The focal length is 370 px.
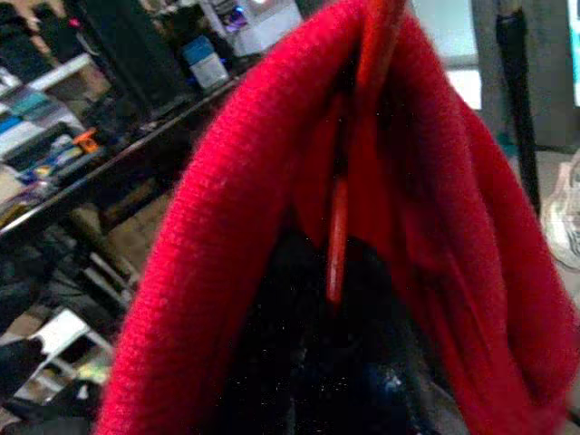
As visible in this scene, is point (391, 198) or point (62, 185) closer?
point (391, 198)

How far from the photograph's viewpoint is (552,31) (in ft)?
2.844

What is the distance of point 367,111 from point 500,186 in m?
0.036

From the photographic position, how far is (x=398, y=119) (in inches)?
2.56

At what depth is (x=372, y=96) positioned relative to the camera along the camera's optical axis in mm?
63

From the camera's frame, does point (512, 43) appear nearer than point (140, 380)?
No

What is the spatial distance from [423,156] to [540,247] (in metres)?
0.040

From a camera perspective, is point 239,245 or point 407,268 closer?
point 239,245

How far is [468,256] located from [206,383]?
52mm

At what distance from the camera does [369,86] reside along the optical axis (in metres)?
0.061

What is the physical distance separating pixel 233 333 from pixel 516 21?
0.517 meters

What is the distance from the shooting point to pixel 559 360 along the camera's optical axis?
82mm

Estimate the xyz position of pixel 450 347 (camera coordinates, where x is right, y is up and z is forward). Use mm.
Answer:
(36, -30, 81)

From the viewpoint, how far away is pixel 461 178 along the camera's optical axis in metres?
0.063

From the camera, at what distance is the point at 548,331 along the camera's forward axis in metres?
0.082

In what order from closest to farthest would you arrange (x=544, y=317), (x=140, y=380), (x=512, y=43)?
(x=140, y=380)
(x=544, y=317)
(x=512, y=43)

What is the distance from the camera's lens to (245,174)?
0.055 metres

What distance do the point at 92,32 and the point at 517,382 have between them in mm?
1233

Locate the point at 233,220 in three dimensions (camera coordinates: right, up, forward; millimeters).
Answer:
(-9, -1, 56)

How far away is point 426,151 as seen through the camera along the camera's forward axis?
0.064 meters

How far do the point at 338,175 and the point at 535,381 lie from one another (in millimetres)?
65

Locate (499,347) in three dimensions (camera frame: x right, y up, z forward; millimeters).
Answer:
(45, -29, 77)

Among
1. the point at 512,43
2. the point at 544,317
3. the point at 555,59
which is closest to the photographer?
the point at 544,317
